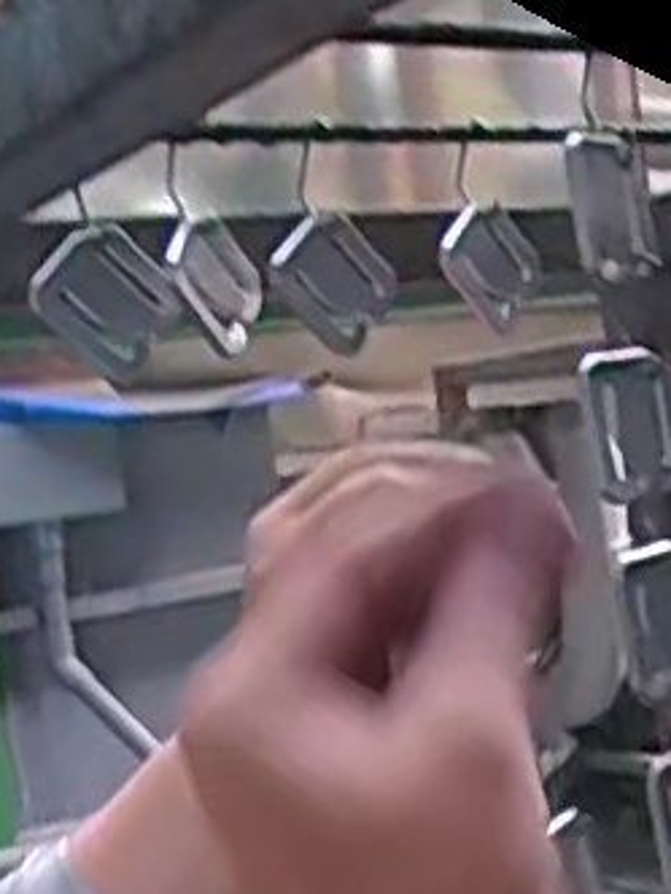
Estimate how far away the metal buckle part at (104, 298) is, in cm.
46.0
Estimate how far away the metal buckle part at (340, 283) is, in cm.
50.0
